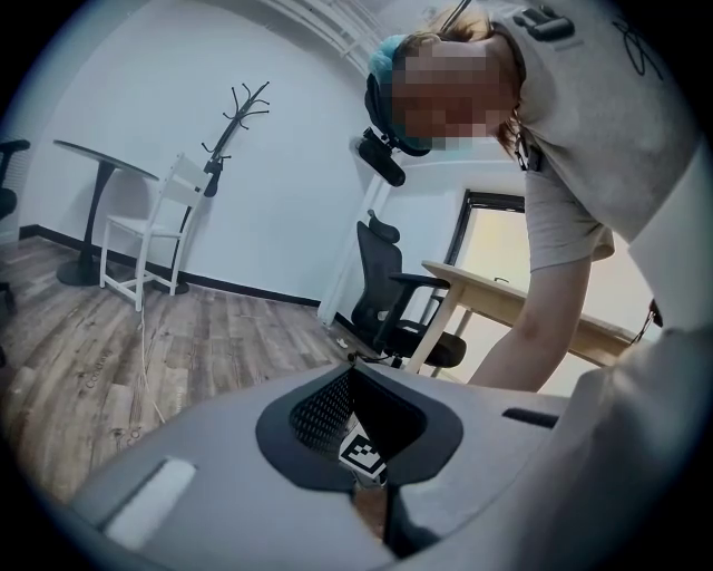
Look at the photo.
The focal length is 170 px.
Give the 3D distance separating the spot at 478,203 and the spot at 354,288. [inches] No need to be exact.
They're about 60 inches apart.

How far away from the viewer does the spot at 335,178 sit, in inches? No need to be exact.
It's 67 inches away.

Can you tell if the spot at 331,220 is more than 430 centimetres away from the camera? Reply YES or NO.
NO

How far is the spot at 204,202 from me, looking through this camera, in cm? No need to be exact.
Close to 103 centimetres.

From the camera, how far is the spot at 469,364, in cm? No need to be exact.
Close to 117 centimetres.

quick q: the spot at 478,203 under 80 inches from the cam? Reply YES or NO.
YES

